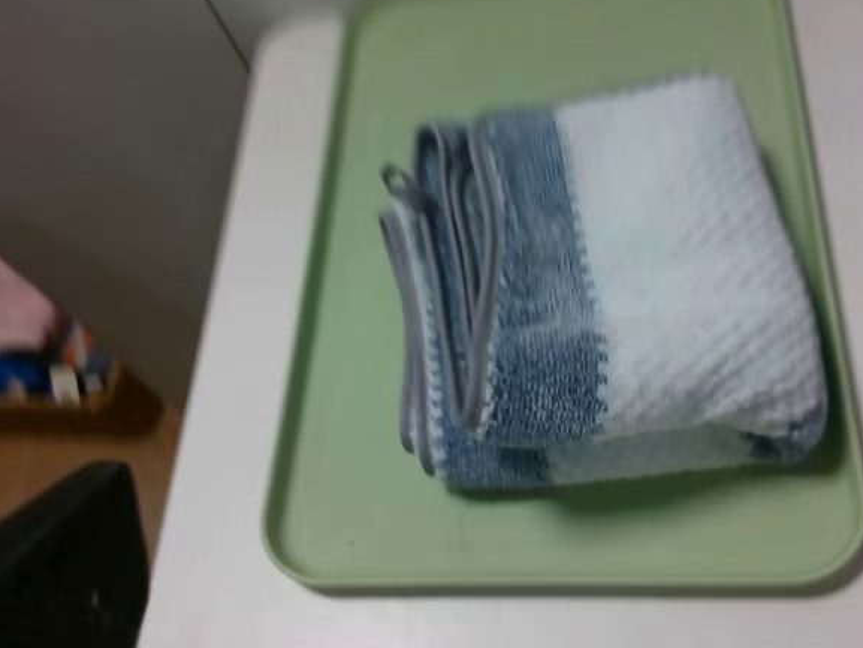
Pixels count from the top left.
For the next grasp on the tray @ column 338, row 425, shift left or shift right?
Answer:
left
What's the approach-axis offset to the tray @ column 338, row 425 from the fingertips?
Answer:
~26.5 centimeters
